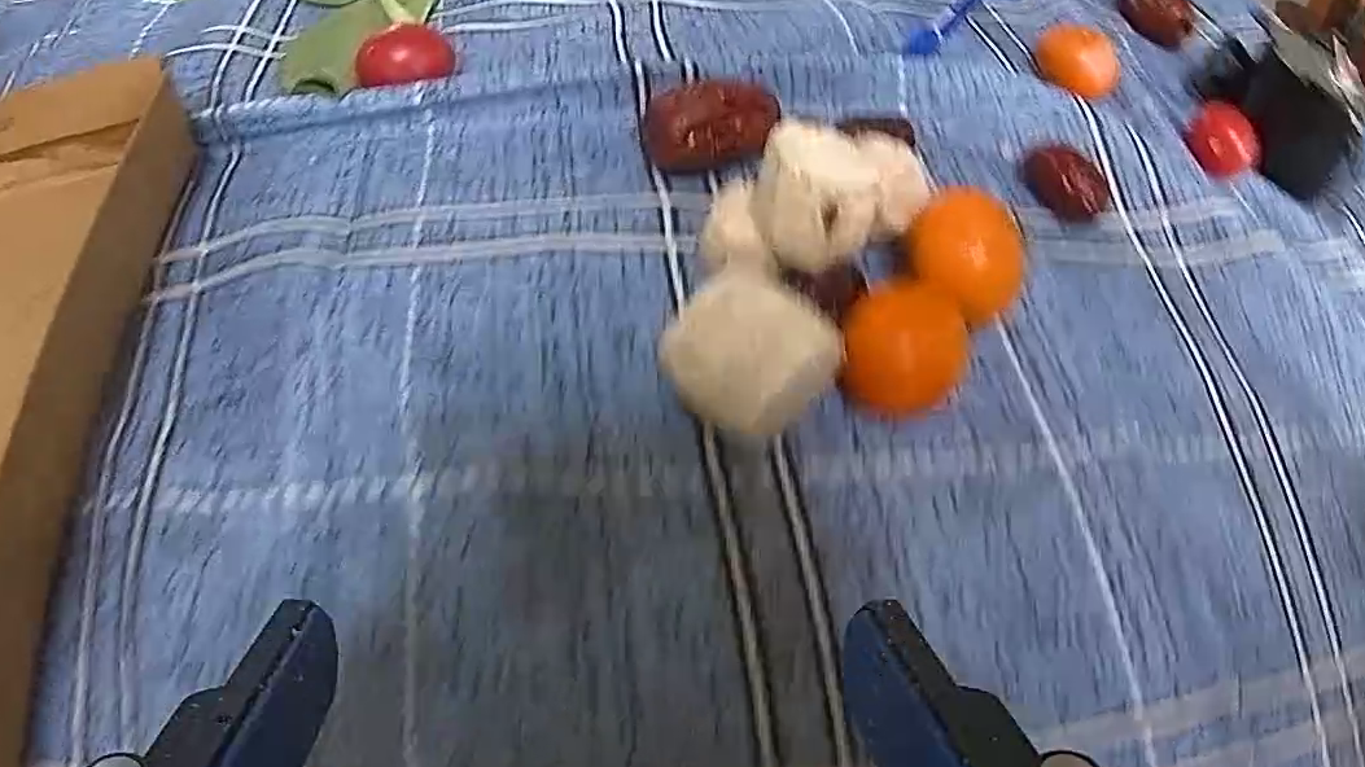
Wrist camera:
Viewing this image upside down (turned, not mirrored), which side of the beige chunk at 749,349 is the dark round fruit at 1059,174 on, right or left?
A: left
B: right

A

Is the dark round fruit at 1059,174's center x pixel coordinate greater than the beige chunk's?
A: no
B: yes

B

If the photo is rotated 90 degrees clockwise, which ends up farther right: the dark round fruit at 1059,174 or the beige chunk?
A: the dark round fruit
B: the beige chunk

A

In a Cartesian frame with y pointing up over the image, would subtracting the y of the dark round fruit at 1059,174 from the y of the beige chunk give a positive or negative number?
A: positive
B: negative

B

